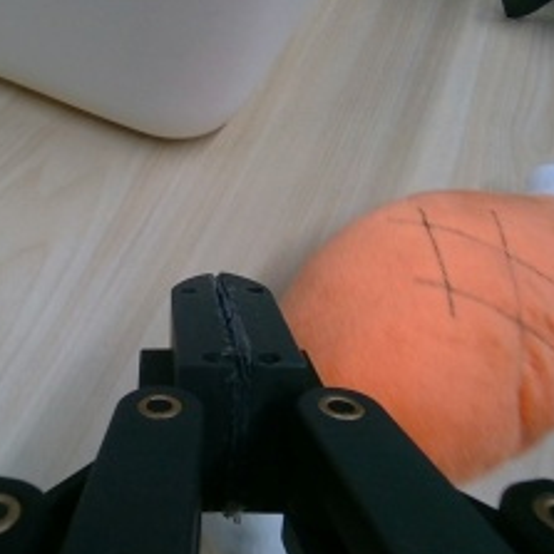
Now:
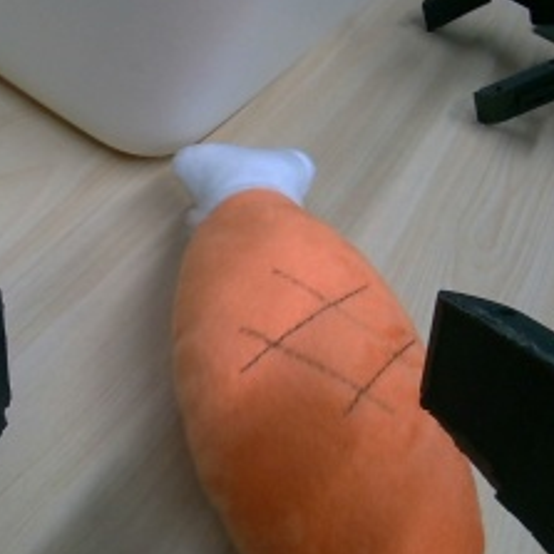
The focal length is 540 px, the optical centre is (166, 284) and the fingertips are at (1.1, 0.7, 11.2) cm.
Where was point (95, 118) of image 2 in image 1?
[136, 111]
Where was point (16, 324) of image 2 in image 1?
[117, 330]
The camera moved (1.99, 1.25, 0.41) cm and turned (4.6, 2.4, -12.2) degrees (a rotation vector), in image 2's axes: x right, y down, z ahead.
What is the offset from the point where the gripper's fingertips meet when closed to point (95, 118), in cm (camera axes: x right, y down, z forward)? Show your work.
In image 1: (136, 111)
Lens distortion: small
With the camera's turn undone = (136, 111) rotated by (-4.6, -2.4, 12.2) degrees = (146, 152)
Disparity in x = 146 − 95 = 51 px
Pixels from centre = 146 − 166 = -20 px
Depth = (focal length × move right − pixels from centre × move ahead) ÷ disparity = (540 × 1.99 − (-20) × 0.41) ÷ 51 = (1074.6 − (-8.2)) ÷ 51 = 1082.8 ÷ 51 = 21.2 cm
Right of the camera = (x − centre x) × depth ÷ focal length = (95 − 166) × 21.2 ÷ 540 = -2.8 cm
Down from the camera = (y − centre y) × depth ÷ focal length = (118 − 284) × 21.2 ÷ 540 = -6.5 cm
From the fingertips = (right, down, depth) − fingertips = (-2.8, -6.5, 21.2) − (1.1, 0.7, 11.2) = (-3.9, -7.2, 10.0) cm
Would closing now pinch that exact spot? no
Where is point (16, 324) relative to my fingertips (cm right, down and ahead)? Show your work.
In image 1: (117, 330)
Lens distortion: small
With the camera's turn undone = (117, 330) rotated by (-4.6, -2.4, 12.2) degrees = (80, 360)
Disparity in x = 80 − 16 = 64 px
Pixels from centre = 80 − 166 = -86 px
Depth = (focal length × move right − pixels from centre × move ahead) ÷ disparity = (540 × 1.99 − (-86) × 0.41) ÷ 64 = (1074.6 − (-35.26)) ÷ 64 = 1109.86 ÷ 64 = 17.3 cm
Right of the camera = (x − centre x) × depth ÷ focal length = (16 − 166) × 17.3 ÷ 540 = -4.8 cm
Down from the camera = (y − centre y) × depth ÷ focal length = (324 − 284) × 17.3 ÷ 540 = 1.3 cm
From the fingertips = (right, down, depth) − fingertips = (-4.8, 1.3, 17.3) − (1.1, 0.7, 11.2) = (-5.9, 0.6, 6.1) cm
Would closing now pinch that exact spot? no
